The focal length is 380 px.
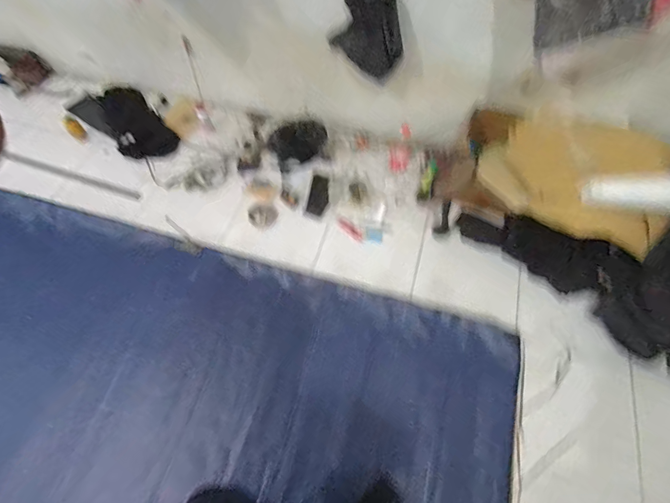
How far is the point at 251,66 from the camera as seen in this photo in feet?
5.629

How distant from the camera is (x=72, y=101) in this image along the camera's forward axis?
1958mm

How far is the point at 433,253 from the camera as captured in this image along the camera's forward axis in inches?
63.37

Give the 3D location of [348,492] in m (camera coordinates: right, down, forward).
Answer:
(0.041, 0.720, 1.126)

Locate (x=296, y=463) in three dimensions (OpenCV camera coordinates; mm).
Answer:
(-120, 656, 1168)

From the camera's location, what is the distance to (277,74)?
1704 millimetres

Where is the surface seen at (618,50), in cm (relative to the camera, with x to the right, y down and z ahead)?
(100.6, -71.4, 133.9)

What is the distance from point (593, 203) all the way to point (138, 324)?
1705 mm

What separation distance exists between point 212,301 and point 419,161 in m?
1.101

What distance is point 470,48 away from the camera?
141.7 centimetres

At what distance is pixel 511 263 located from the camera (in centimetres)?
153.3

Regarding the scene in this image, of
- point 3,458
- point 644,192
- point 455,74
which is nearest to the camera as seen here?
point 3,458

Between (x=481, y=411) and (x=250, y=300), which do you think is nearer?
(x=481, y=411)

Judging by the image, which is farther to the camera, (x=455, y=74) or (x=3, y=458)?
(x=455, y=74)

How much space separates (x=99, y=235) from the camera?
133.5 centimetres

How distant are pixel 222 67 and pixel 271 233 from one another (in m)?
0.817

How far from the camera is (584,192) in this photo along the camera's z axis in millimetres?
1392

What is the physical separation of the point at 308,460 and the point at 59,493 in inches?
28.57

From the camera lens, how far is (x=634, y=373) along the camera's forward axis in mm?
1352

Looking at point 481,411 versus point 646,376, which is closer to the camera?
point 481,411

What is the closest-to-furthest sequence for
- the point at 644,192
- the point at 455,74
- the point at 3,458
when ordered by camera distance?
the point at 3,458 < the point at 644,192 < the point at 455,74

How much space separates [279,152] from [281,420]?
1.176 meters

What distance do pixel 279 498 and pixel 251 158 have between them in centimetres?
134.2
